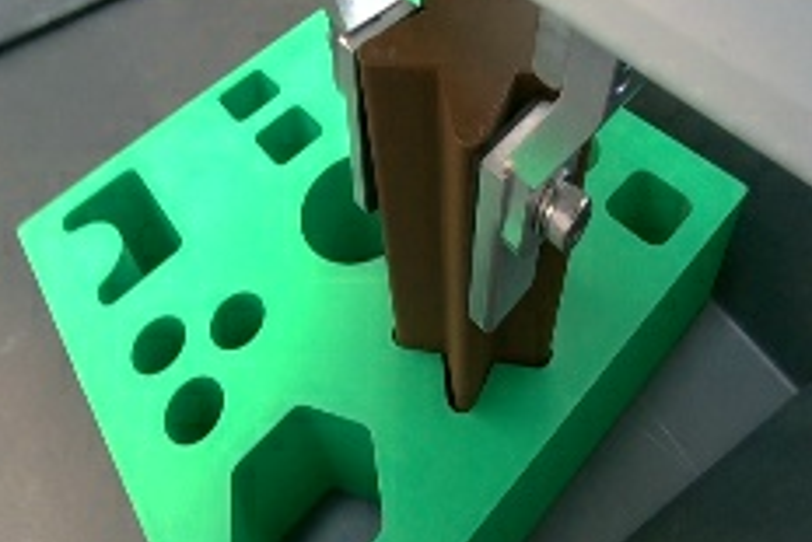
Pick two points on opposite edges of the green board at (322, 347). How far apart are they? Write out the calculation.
Physical size ≈ 22.9 cm
Edges: (96, 174), (537, 512)
Apparent size = √((537 - 96)² + (512 - 174)²) = 556 px
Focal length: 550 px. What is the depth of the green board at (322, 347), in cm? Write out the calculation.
Distance from the camera = focal length · physical size / apparent size = 550 · 22.9 / 556 = 22.7 cm
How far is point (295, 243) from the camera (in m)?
0.23
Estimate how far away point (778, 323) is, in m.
0.23
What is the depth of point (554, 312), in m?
0.17
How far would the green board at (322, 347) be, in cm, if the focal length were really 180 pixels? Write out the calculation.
Distance from the camera = focal length · physical size / apparent size = 180 · 22.9 / 556 = 7.4 cm
